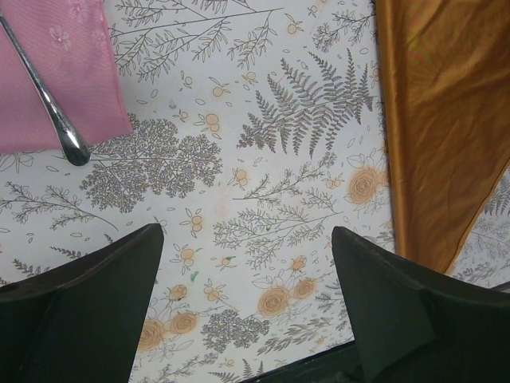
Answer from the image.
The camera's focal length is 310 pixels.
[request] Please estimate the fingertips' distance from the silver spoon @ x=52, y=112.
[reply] 18.2 cm.
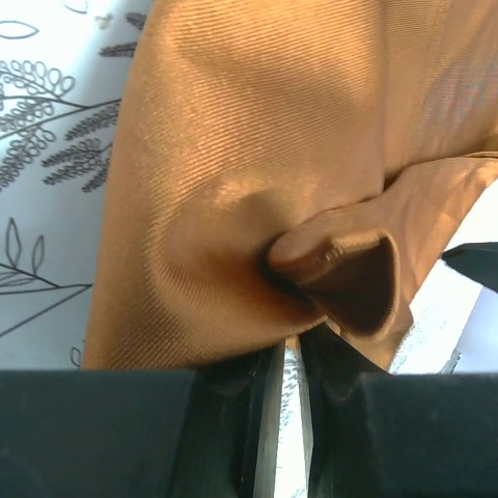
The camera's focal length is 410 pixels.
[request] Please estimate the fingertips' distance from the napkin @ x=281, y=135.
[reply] 6.7 cm.
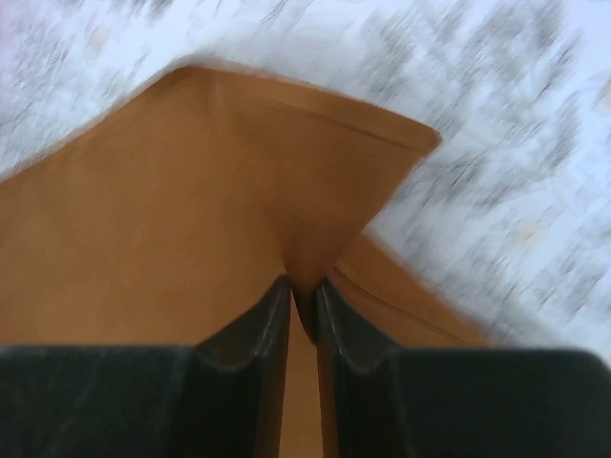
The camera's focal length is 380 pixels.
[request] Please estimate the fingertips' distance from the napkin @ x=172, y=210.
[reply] 8.6 cm.
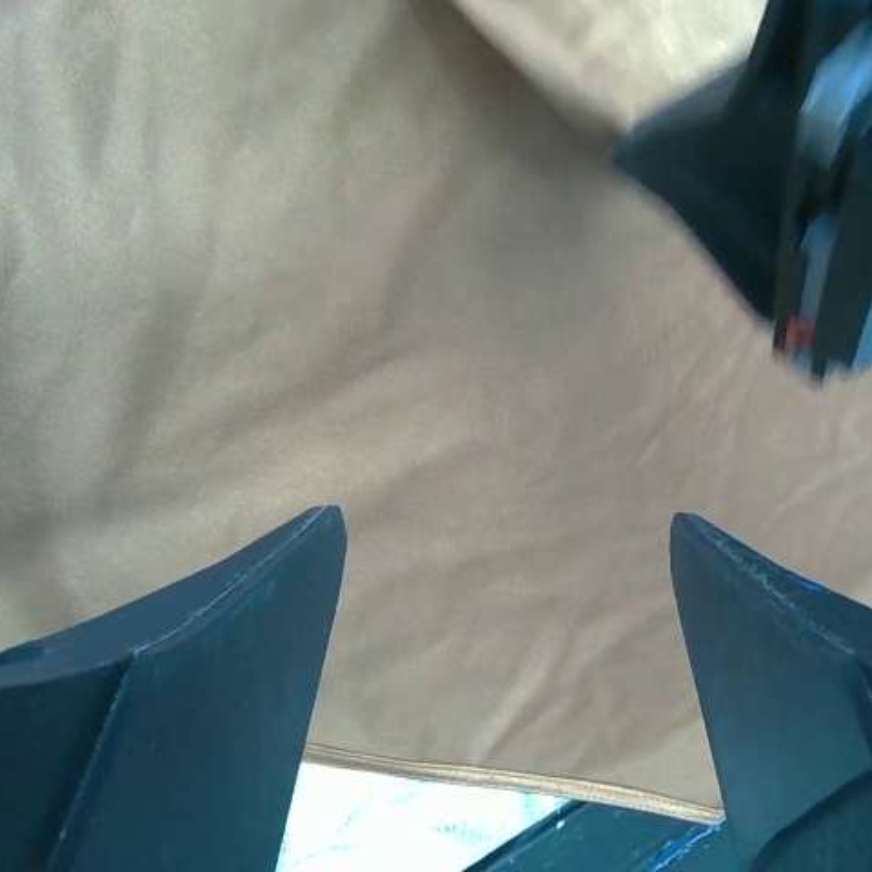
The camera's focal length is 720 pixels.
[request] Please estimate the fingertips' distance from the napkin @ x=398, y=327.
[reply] 10.0 cm.
